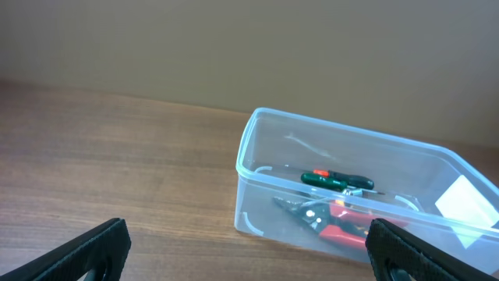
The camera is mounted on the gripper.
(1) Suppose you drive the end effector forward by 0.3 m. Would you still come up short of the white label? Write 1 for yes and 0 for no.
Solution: 0
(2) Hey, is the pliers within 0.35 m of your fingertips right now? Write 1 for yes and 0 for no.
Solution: 1
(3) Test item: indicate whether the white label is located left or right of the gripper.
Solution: Right
